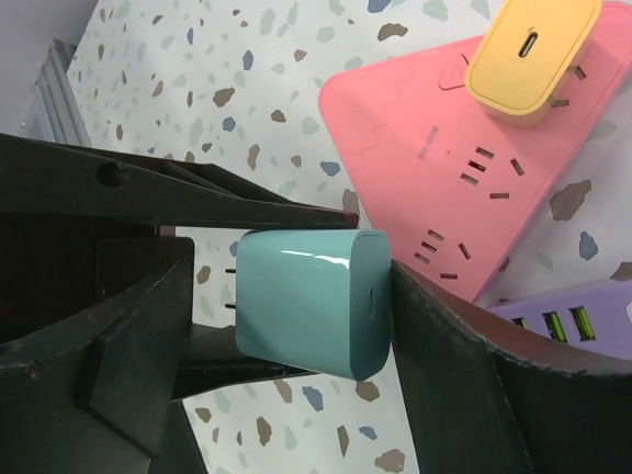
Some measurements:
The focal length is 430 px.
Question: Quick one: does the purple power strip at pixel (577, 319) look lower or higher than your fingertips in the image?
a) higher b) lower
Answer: b)

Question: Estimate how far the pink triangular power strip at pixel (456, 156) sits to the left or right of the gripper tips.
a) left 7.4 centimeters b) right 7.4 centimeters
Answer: b)

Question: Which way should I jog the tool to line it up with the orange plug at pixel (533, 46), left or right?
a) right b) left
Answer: a)

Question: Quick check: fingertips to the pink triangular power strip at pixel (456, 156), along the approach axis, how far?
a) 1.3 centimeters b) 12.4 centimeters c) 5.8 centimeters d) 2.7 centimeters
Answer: c)

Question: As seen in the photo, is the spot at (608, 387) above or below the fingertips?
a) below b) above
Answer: a)

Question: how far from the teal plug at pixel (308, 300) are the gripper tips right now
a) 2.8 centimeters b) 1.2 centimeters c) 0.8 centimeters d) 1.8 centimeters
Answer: a)

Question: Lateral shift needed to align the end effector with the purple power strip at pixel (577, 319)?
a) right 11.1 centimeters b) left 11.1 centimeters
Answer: a)

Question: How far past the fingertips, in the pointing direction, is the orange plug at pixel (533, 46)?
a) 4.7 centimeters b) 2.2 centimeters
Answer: a)

